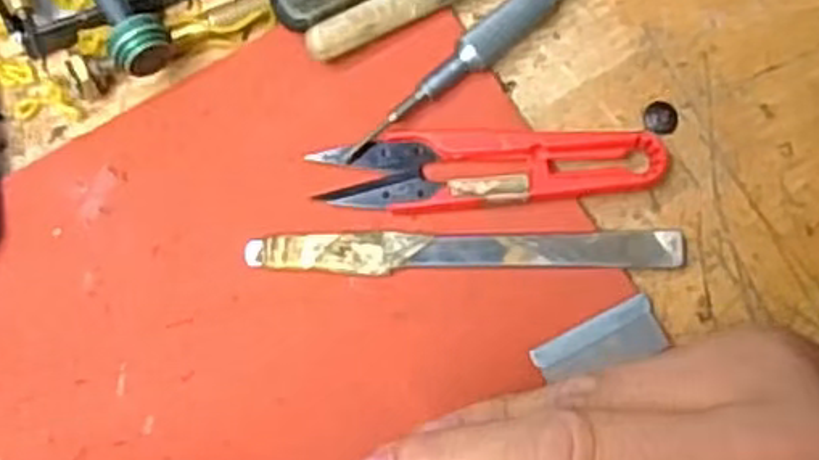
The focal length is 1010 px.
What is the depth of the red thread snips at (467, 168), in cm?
30.1
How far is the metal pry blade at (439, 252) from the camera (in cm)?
30.0
